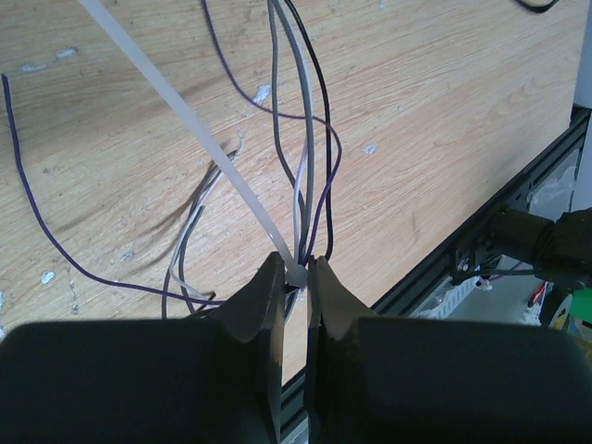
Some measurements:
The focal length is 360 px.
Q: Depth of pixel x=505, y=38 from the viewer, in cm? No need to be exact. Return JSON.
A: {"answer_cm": 38}
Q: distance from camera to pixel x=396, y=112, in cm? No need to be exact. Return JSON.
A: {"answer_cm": 31}
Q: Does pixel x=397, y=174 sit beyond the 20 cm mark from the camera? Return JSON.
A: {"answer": true}
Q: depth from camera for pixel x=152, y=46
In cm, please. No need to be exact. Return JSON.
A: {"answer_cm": 18}
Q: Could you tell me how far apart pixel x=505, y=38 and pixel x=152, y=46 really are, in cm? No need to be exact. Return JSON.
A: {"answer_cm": 38}
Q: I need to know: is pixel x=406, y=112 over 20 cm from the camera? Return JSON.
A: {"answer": true}
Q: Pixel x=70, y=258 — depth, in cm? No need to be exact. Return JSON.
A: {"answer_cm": 19}
